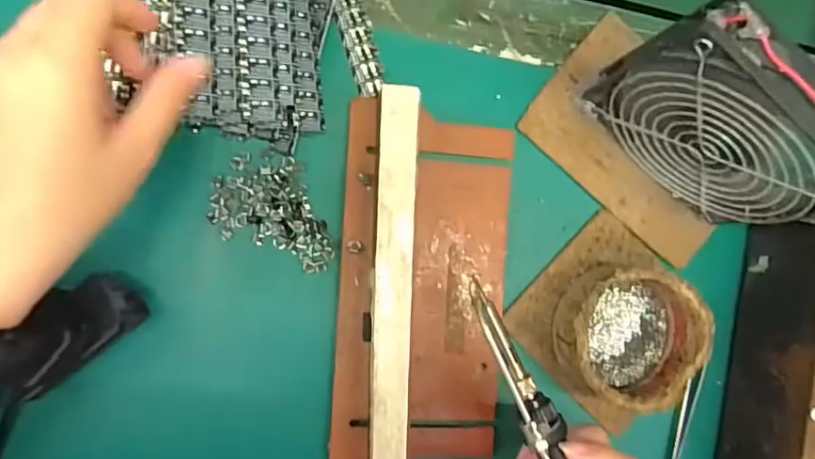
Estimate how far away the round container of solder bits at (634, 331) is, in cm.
34.4
